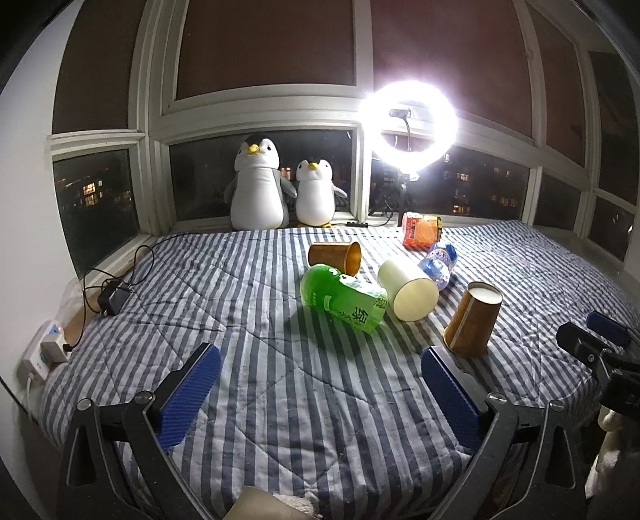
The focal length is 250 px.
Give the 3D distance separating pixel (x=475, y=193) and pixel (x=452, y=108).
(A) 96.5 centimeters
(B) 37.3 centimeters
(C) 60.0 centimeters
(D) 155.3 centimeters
B

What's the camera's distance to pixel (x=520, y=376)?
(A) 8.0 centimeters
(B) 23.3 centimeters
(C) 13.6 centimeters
B

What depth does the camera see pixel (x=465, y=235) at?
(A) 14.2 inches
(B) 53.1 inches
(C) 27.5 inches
C

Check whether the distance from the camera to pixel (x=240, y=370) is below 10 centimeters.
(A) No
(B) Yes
A

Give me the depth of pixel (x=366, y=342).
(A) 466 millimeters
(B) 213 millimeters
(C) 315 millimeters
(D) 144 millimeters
C

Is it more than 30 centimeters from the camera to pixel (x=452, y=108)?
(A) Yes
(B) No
A

